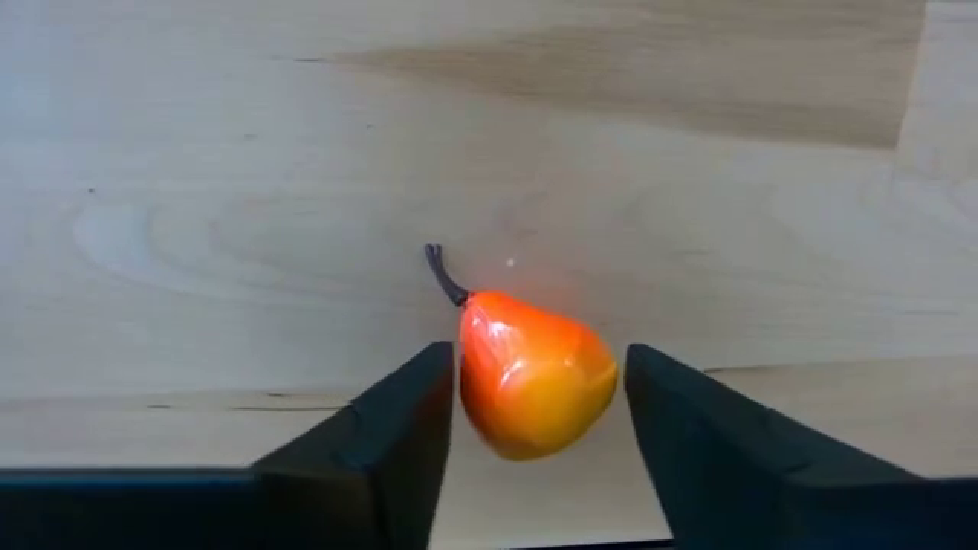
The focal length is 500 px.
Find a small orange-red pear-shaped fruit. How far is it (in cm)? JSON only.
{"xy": [534, 375], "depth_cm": 9.5}
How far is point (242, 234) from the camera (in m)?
0.12
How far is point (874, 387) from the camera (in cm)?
14.3
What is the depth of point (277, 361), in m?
0.13
